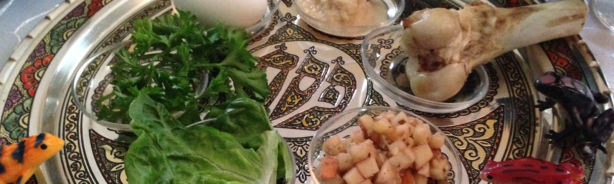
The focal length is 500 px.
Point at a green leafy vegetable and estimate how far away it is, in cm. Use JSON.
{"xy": [182, 67], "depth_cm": 28.5}
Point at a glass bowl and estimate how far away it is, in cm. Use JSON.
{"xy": [398, 82], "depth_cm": 32.9}
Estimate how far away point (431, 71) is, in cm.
30.3
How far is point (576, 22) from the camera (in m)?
0.324
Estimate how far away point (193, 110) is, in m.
0.279
